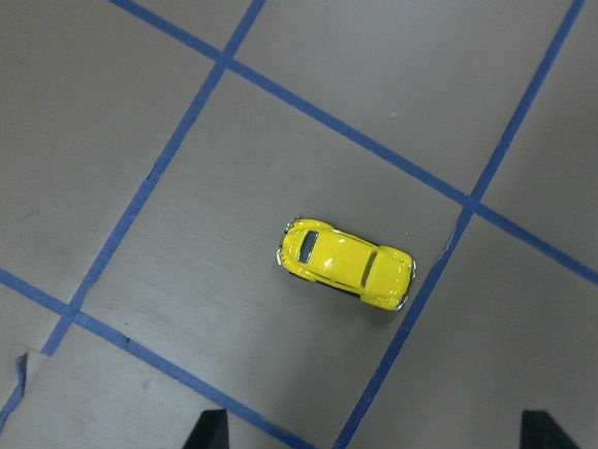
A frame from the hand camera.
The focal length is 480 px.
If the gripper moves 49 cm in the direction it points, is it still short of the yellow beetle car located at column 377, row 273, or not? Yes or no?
no
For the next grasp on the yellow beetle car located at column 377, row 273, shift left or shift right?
right
